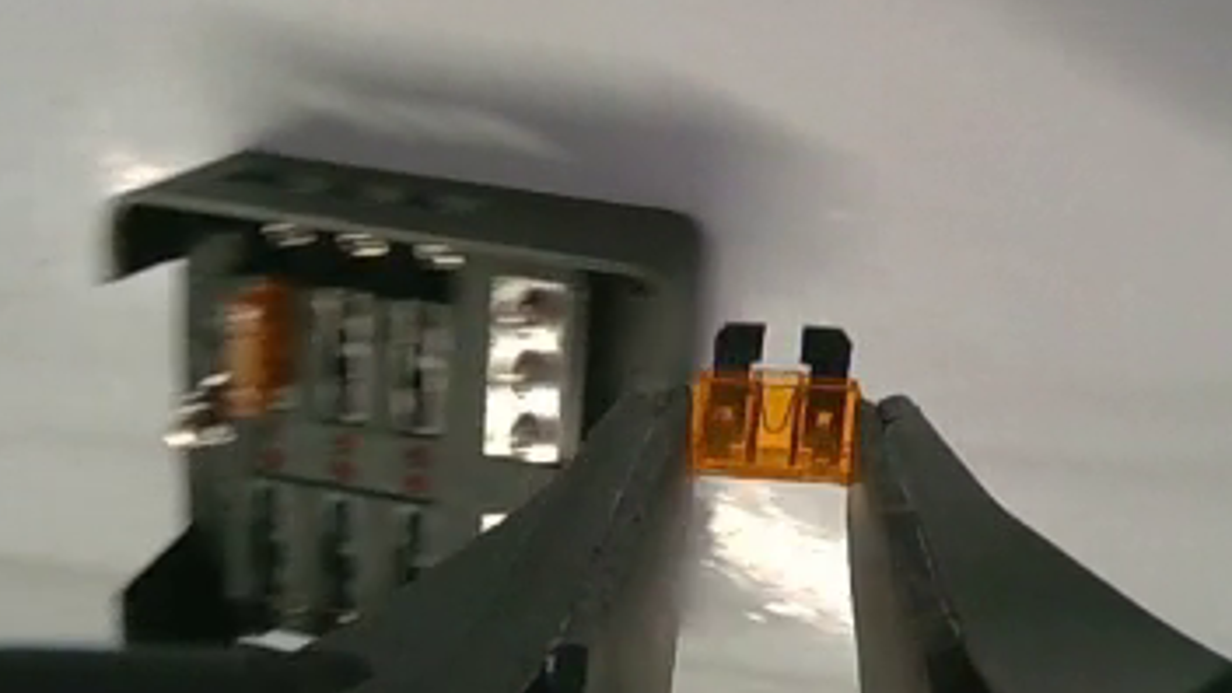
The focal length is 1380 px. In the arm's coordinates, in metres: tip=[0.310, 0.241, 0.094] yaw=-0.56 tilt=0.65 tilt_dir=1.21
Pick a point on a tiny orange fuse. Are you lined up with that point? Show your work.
Tiny orange fuse: at (764, 421)
Where the gripper would land if it went straight down: (741, 420)
Gap right in the image ≈ 0.004 m
Gap up in the image ≈ 0.001 m
Image right, in the arm's axes = (cos(yaw), sin(yaw)) = (cos(-0.56), sin(-0.56)) = (0.847, -0.531)
Image up, in the arm's axes = (-sin(yaw), cos(yaw)) = (0.531, 0.847)
Move = gap right × image right + gap up × image up = 0.004 × (0.847, -0.531) + 0.001 × (0.531, 0.847) = (0.004, -0.001) m
New position = tip + move = (0.310, 0.241) + (0.004, -0.001) = (0.314, 0.240) m
Length of the move = √(0.004² + (-0.001)²) = 0.004 m
Lined up (within 0.02 m)? 0.004 < 0.02, so yes
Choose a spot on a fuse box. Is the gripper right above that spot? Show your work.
Fuse box: at (407, 341)
Where the gripper would land if it went straight down: (741, 420)
Gap right in the image ≈ -0.062 m
Gap up in the image ≈ -0.010 m (measured in the arm's xy plane; from this camera angle, the point appears above the landing spot)
Image right, in the arm's axes = (cos(yaw), sin(yaw)) = (cos(-0.56), sin(-0.56)) = (0.847, -0.531)
Image up, in the arm's axes = (-sin(yaw), cos(yaw)) = (0.531, 0.847)
Move = gap right × image right + gap up × image up = -0.062 × (0.847, -0.531) + (-0.010) × (0.531, 0.847) = (-0.058, 0.024) m
New position = tip + move = (0.310, 0.241) + (-0.058, 0.024) = (0.252, 0.265) m
Length of the move = √((-0.058)² + 0.024²) = 0.063 m
Lined up (within 0.02 m)? 0.063 ≥ 0.02, so no
